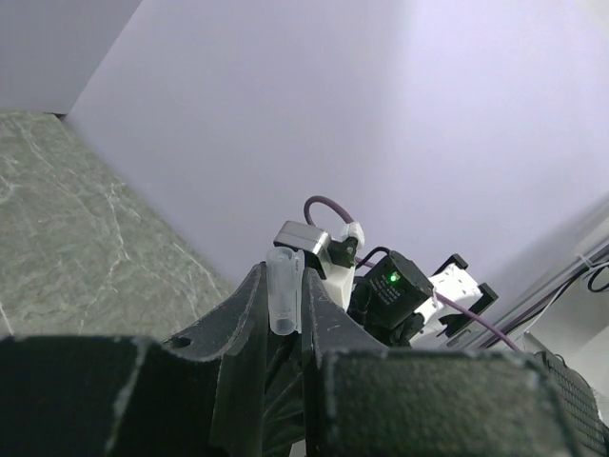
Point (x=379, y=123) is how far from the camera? Close to 758mm.
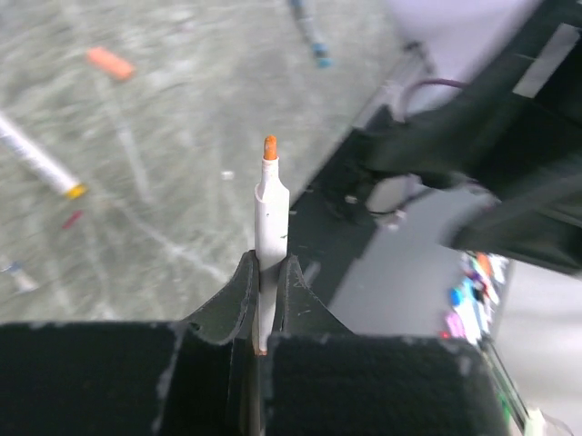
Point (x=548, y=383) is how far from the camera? Close to 1283mm.
